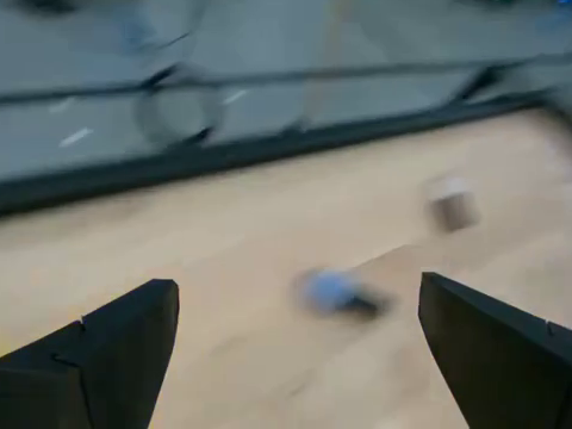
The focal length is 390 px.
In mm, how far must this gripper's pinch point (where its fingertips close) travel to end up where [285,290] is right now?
160

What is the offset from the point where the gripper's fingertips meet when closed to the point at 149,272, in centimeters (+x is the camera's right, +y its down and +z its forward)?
(-9.0, 1.6, 12.9)

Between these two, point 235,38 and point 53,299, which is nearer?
point 53,299

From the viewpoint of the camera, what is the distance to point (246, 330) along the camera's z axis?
0.239 m

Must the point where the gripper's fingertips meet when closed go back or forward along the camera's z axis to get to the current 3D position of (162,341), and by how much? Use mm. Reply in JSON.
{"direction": "back", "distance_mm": 20}

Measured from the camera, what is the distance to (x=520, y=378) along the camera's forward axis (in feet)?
0.235

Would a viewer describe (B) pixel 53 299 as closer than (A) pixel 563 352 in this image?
No

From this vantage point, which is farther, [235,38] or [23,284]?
[235,38]

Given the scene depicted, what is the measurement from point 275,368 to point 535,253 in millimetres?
304

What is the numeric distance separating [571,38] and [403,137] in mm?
5015

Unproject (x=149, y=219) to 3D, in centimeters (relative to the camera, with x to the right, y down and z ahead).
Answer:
(-9.5, 0.4, 26.3)

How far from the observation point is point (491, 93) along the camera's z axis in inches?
23.01

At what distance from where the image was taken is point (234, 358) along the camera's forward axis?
22.6 centimetres

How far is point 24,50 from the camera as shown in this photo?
148.0 centimetres

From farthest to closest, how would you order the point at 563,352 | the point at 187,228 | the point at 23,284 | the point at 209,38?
the point at 209,38
the point at 187,228
the point at 23,284
the point at 563,352

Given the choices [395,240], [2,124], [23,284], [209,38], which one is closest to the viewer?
[23,284]

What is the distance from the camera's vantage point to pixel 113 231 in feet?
0.811

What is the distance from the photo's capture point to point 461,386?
0.291 feet

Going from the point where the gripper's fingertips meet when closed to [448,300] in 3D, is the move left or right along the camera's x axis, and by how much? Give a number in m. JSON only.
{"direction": "right", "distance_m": 0.035}

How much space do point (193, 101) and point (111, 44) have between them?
0.466 meters

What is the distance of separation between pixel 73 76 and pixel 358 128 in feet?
4.938

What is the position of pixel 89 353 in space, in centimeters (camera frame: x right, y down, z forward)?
(-3.2, 2.3, 6.1)

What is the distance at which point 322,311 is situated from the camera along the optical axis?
0.875 ft

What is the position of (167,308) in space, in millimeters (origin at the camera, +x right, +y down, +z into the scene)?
(-29, 23, 92)

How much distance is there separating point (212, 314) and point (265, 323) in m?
0.034

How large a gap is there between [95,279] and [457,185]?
1.179 ft

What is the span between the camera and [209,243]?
10.54 inches
